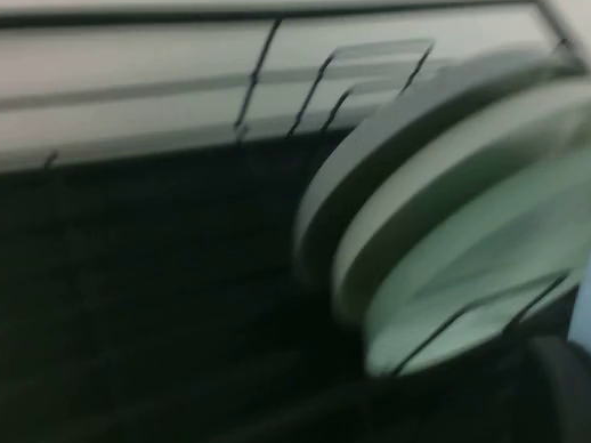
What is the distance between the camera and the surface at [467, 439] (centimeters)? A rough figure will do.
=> Estimated at 41 centimeters.
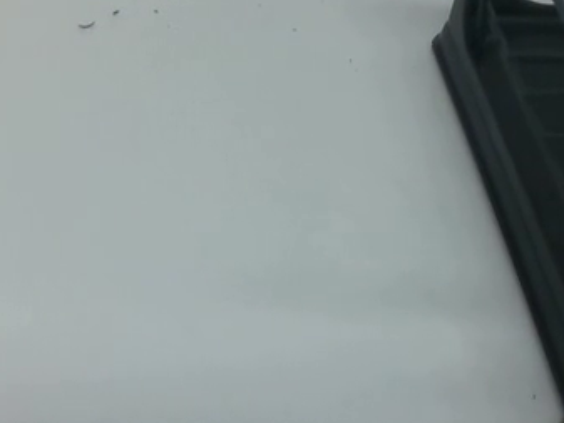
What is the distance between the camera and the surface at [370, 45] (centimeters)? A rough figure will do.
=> Estimated at 49 centimeters.
